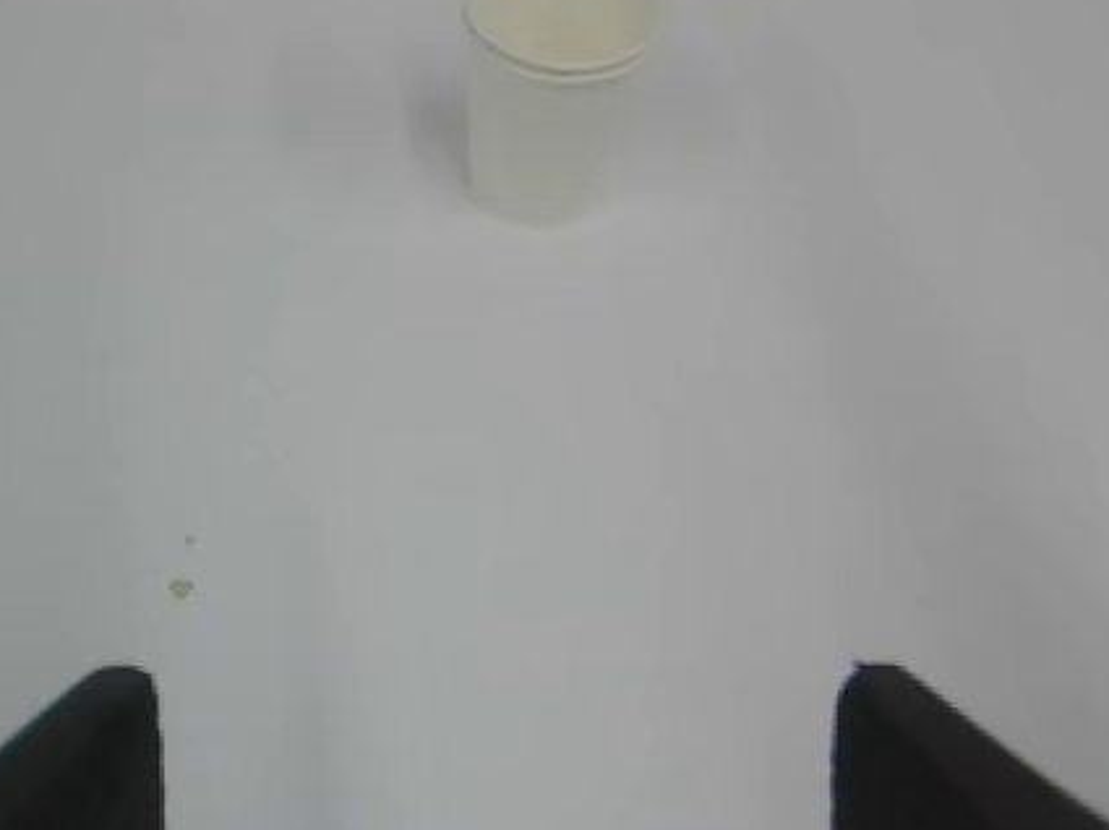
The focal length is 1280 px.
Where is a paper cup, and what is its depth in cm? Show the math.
Location: (562, 19)
Edge pixels: (470, 84), (632, 84)
Apparent span = 632 - 470 = 162 px
Physical span ≈ 5.7 cm
Depth = focal length × physical span / apparent span = 1280 × 5.7 / 162 = 45.0 cm
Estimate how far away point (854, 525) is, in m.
0.437
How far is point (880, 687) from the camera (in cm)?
11.1
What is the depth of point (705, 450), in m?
0.452
